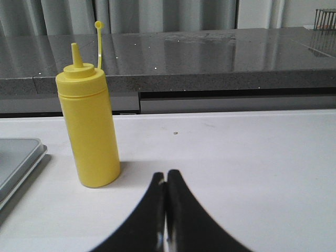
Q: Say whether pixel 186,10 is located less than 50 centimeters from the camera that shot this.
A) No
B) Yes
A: A) No
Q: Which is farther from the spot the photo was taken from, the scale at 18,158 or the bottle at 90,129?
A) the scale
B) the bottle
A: A) the scale
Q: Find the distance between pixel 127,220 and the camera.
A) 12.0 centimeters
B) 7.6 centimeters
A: B) 7.6 centimeters
